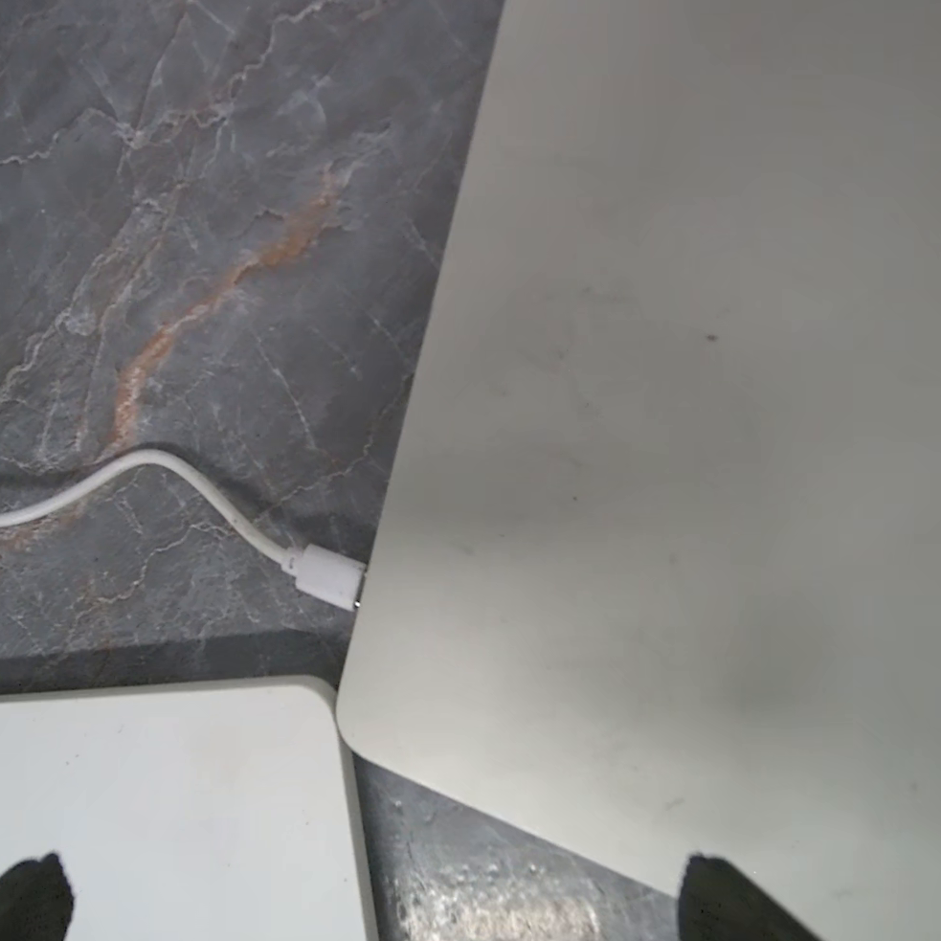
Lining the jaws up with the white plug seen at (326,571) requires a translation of 0.013 m to the left and 0.011 m up.
